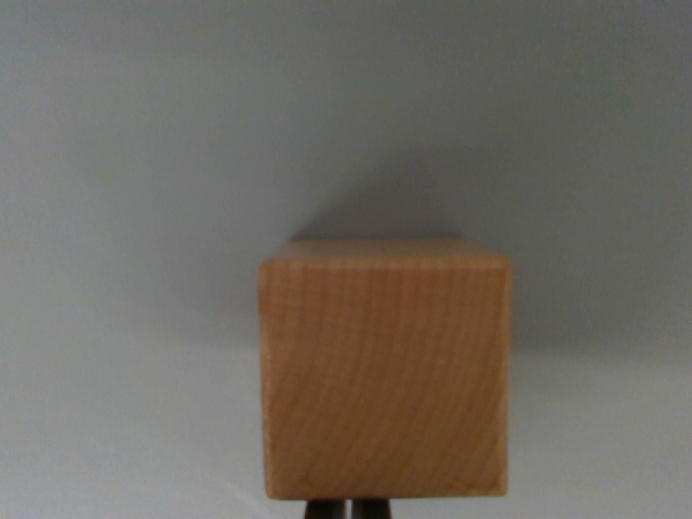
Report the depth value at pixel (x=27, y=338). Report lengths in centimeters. Close to 16.0 cm.
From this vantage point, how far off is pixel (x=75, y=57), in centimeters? Pixel (x=75, y=57) sits about 15.3 cm away.
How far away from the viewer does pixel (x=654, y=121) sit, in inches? Looks like 6.0 in.
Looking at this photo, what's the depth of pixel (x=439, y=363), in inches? It's roughly 4.4 in from the lens.
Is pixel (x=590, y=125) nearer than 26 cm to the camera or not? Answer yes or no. Yes.
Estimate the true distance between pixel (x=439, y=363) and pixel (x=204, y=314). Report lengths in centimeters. Best guess: 7.0 cm.
